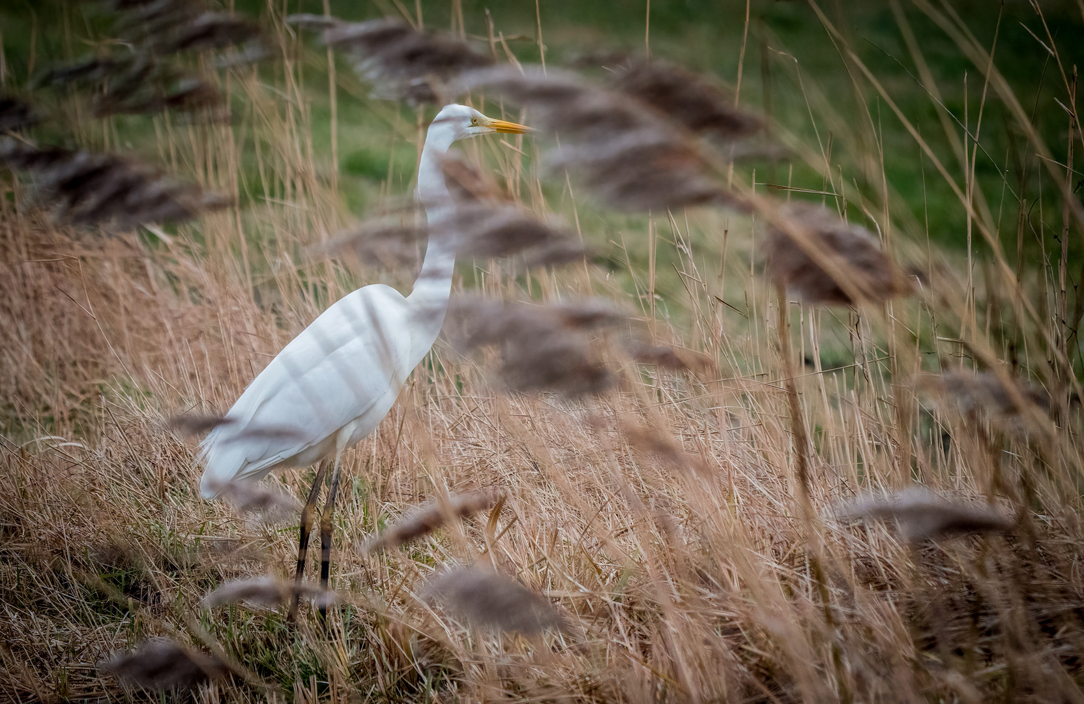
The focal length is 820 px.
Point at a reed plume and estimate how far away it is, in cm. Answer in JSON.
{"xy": [609, 141], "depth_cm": 64.1}
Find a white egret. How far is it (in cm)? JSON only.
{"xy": [347, 360], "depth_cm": 154.1}
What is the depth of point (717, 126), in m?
0.672
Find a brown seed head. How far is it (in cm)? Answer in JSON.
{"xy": [400, 57], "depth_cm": 75.6}
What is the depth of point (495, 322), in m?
0.702
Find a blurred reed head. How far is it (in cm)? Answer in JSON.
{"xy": [465, 235], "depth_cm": 71.0}
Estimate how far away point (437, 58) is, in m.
0.757
